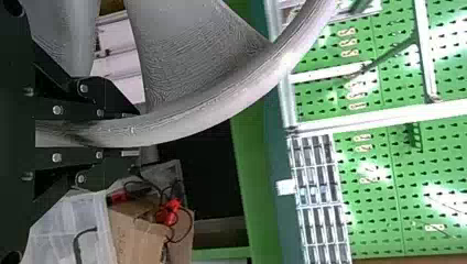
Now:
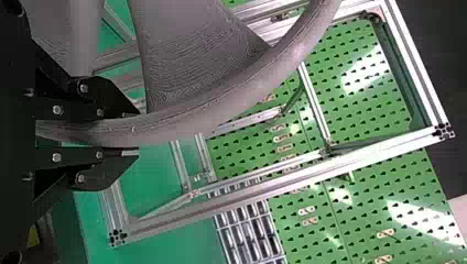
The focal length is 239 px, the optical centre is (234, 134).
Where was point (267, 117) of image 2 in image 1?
[345, 72]
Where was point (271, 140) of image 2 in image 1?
[344, 96]
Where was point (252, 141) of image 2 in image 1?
[325, 94]
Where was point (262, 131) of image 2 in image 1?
[337, 86]
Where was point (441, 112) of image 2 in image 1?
out of view
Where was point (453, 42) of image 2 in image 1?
out of view
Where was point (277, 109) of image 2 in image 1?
[358, 65]
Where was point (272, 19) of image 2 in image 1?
out of view
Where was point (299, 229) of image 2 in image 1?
[355, 185]
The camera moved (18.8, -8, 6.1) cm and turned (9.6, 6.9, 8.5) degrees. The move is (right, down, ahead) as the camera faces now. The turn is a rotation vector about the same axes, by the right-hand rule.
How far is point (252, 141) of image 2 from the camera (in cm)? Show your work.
In image 1: (325, 94)
Lens distortion: small
Without the rotation = (325, 94) rotated by (-9.6, -6.9, -8.5) degrees = (289, 125)
Shift in x = 289 - 252 = 37 px
Pixels from centre = 289 - 234 = 55 px
Depth = (focal length * move right - pixels from centre * move ahead) / shift = (239 * 18.8 - 55 * 6.1) / 37 = (4493.2 - 335.5) / 37 = 4157.7 / 37 = 112.4 cm
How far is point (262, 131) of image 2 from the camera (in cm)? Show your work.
In image 1: (337, 86)
Lens distortion: small
Without the rotation = (337, 86) rotated by (-9.6, -6.9, -8.5) degrees = (298, 116)
Shift in x = 298 - 262 = 36 px
Pixels from centre = 298 - 234 = 64 px
Depth = (focal length * move right - pixels from centre * move ahead) / shift = (239 * 18.8 - 64 * 6.1) / 36 = (4493.2 - 390.4) / 36 = 4102.8 / 36 = 114.0 cm
